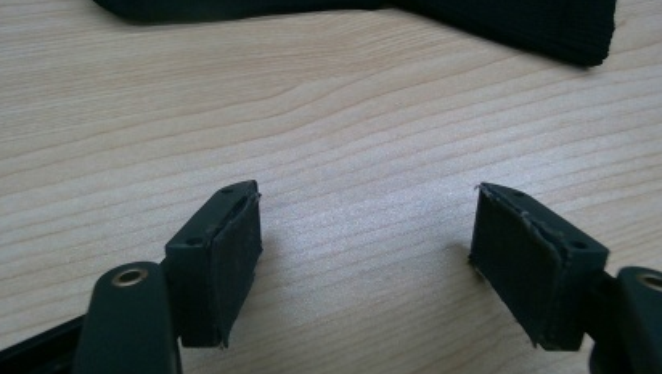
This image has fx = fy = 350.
Query: How much is the distance from the spot at (444, 182) to the spot at (563, 47), in centimeters? Just the number.
Result: 8.7
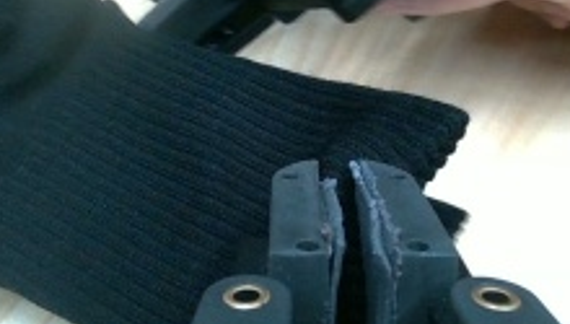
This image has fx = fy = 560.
Query: How much is the distance from the spot at (218, 237) to the spot at (408, 156), in centimeters? Just the number.
Result: 4.3
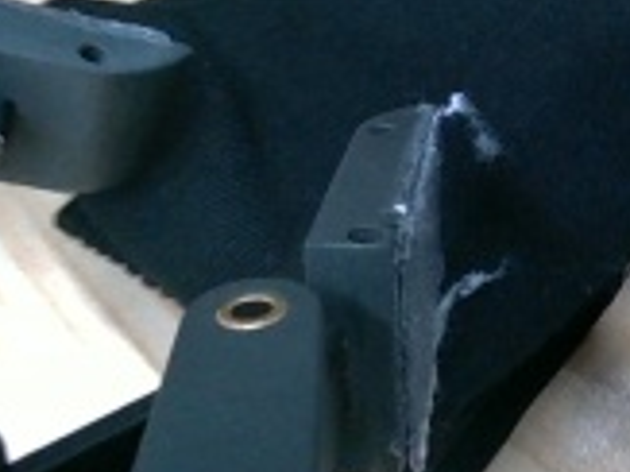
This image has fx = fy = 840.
Query: How much is the distance from the spot at (183, 210) to the spot at (442, 9), in centimeters? Just the number.
Result: 4.7
